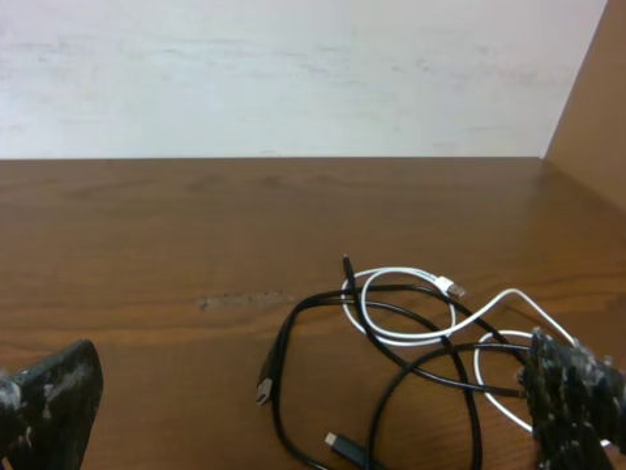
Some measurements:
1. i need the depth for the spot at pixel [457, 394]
11.7 in
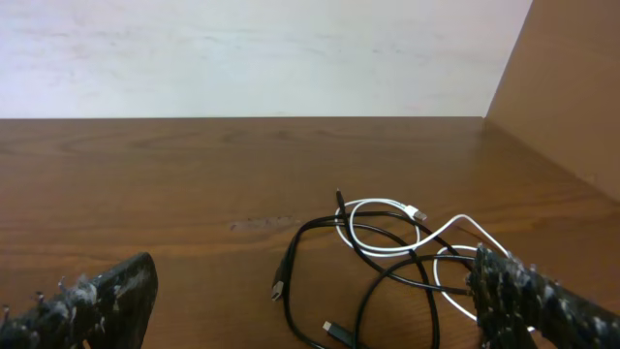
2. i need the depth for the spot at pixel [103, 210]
14.1 in
